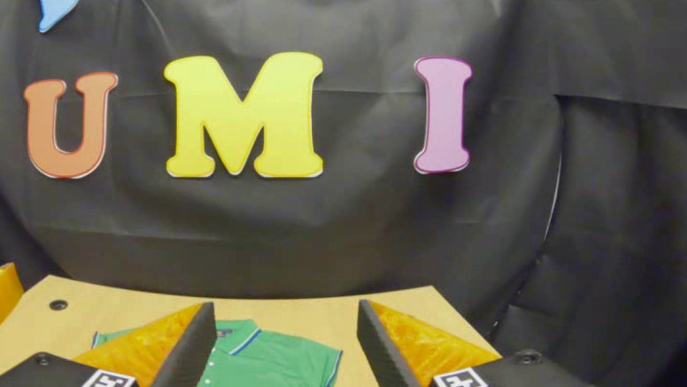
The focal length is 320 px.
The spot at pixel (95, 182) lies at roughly 57.8 centimetres from the camera.
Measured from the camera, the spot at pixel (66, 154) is 54.1 centimetres away.
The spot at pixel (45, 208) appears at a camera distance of 54.1 centimetres.
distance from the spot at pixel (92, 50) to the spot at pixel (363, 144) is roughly 74.7 centimetres
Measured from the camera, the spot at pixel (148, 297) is 64.3 centimetres away.
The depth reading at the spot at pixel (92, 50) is 51.2 centimetres.
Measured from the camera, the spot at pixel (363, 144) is 71.0 centimetres away.
